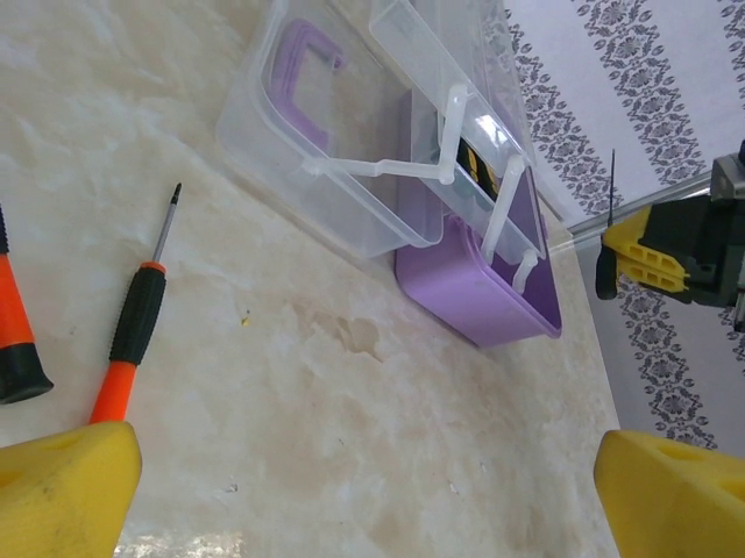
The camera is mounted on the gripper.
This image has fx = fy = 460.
### Wedging a spacer between the orange-and-black screwdriver at (x=25, y=380) and the small screwdriver at (x=137, y=316), should it be placed just right or left of the orange-and-black screwdriver at (x=25, y=380) in the image? Return JSON.
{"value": "right"}

### Should a gripper that must stay clear of the small screwdriver at (x=137, y=316) avoid moving left from the orange-and-black screwdriver at (x=25, y=380), as seen by the camera? Return JSON.
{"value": "no"}

